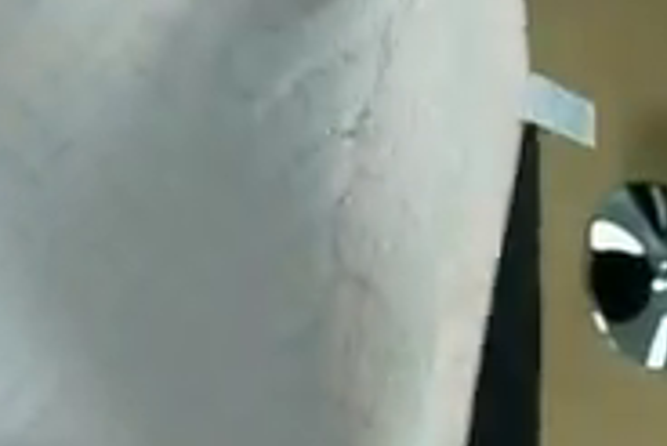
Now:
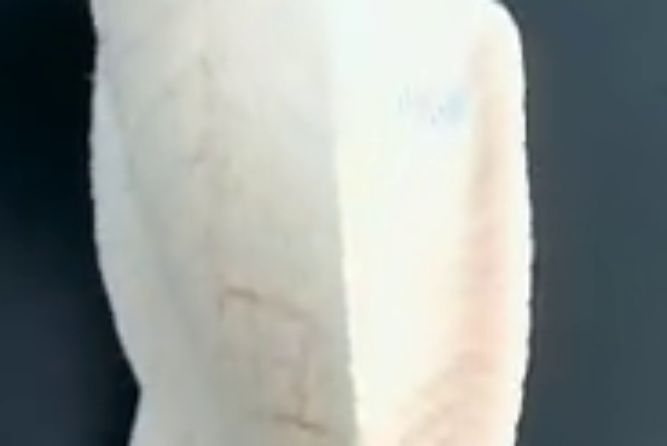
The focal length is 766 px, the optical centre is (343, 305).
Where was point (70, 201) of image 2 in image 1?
out of view
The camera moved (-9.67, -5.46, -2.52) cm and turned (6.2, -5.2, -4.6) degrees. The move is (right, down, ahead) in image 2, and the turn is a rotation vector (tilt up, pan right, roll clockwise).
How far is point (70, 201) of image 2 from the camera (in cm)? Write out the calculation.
Same point in image 1: out of view, so can't triangulate
Depth by eye: about 34.4 cm
